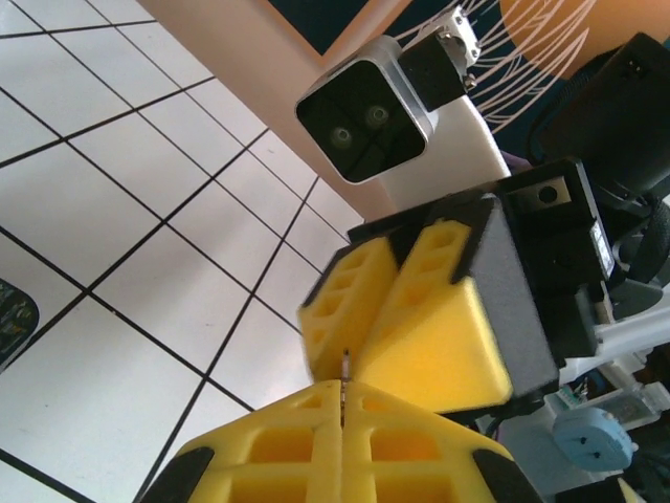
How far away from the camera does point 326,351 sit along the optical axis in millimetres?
115

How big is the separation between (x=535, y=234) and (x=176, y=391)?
243 mm

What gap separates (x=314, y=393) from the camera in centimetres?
8.4

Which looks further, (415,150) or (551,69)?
(551,69)

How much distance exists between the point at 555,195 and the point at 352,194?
0.53 metres

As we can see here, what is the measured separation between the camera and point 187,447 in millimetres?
65

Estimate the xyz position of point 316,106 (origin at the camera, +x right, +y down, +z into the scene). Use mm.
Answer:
(-6, -56, 156)

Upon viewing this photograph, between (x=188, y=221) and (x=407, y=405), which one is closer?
(x=407, y=405)

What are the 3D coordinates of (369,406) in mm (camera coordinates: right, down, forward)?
(7, 30, 81)

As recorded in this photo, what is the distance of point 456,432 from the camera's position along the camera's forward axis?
0.07 meters

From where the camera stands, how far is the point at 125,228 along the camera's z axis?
324 millimetres

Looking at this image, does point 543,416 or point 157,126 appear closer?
point 157,126

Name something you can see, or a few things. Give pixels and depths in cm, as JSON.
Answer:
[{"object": "white tiled counter", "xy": [126, 210], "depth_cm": 33.6}, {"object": "key", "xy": [344, 369], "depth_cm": 10.5}]

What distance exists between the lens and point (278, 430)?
0.07m

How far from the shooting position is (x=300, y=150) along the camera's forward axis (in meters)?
0.63

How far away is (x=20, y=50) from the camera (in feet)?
1.17

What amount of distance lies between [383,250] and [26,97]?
0.35 m

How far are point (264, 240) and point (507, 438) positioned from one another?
44.6 cm
